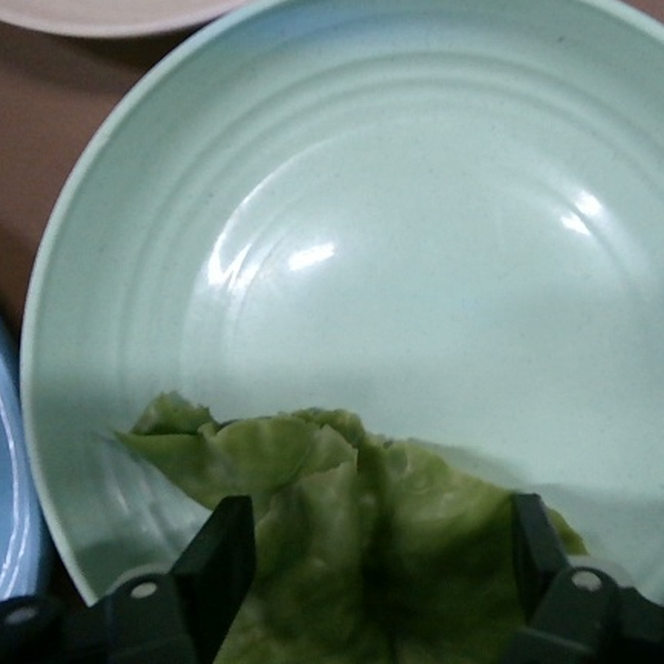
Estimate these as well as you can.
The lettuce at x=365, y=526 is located 0.019 m from the end effector's fingertips.
